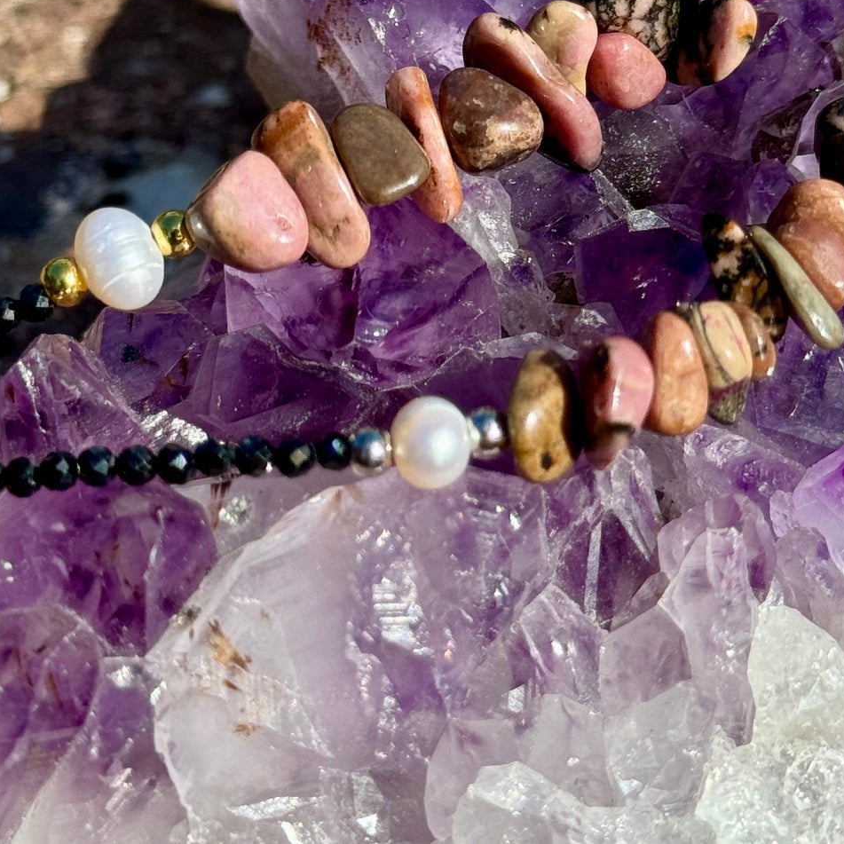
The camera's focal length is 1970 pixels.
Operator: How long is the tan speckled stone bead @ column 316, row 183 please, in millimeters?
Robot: about 12 mm
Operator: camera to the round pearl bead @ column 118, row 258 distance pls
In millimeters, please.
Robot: about 135 mm
